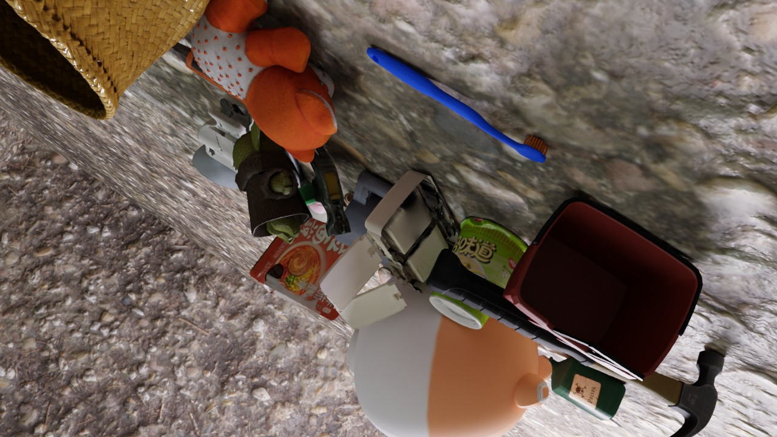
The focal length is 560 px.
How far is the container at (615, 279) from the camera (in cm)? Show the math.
Edges: (532, 241), (682, 334)
Real size ≈ 15.5 cm
Size in the image = sqrt((682 - 532)^2 + (334 - 241)^2) = 176 px
Depth = focal length * real size / size in the image = 560 * 15.5 / 176 = 49.3 cm
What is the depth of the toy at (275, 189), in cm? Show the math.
Edges: (253, 123), (291, 241)
Real size ≈ 16.2 cm
Size in the image = sqrt((291 - 253)^2 + (241 - 123)^2) = 124 px
Depth = focal length * real size / size in the image = 560 * 16.2 / 124 = 73.2 cm
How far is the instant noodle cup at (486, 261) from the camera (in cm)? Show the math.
Edges: (500, 224), (448, 318)
Real size ≈ 12.9 cm
Size in the image = sqrt((500 - 448)^2 + (318 - 224)^2) = 107 px
Depth = focal length * real size / size in the image = 560 * 12.9 / 107 = 67.5 cm
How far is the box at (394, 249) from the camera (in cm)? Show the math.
Edges: (439, 189), (344, 321)
Real size ≈ 19.5 cm
Size in the image = sqrt((439 - 344)^2 + (321 - 189)^2) = 163 px
Depth = focal length * real size / size in the image = 560 * 19.5 / 163 = 67.0 cm
